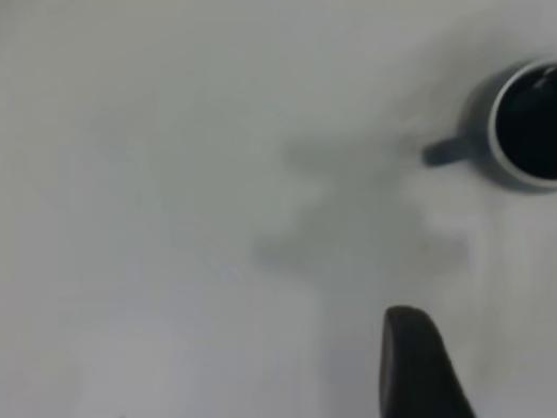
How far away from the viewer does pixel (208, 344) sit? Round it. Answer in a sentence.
Pixel (208, 344) sits about 22 inches away.
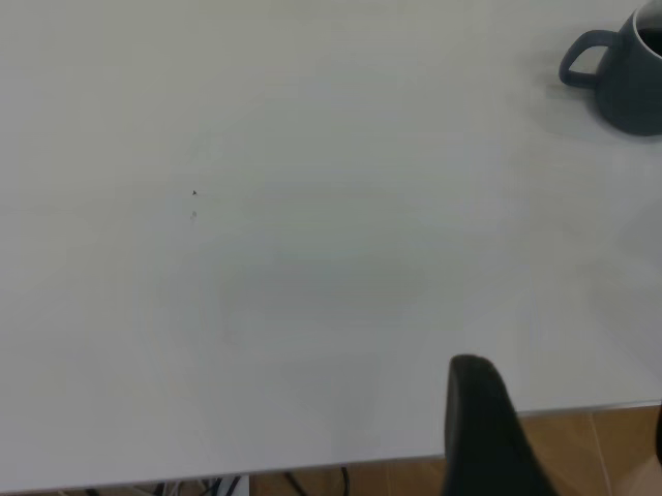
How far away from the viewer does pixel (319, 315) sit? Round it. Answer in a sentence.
Pixel (319, 315) sits about 20 inches away.
